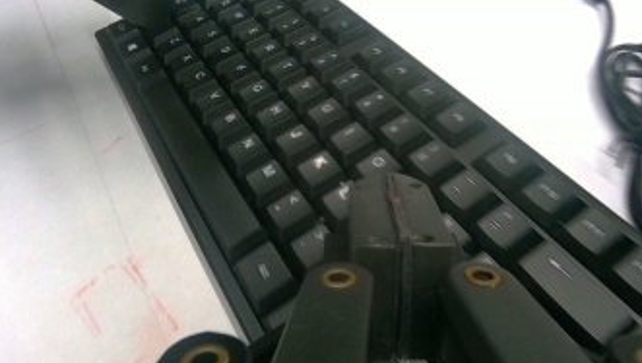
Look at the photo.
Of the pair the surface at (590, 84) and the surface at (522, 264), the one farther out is the surface at (590, 84).
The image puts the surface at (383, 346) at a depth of 3.1 in.
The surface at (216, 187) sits 6.8 in from the camera.
